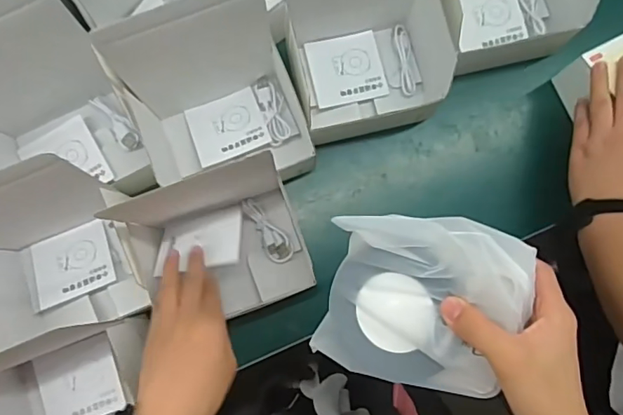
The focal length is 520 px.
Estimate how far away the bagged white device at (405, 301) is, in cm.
37.2
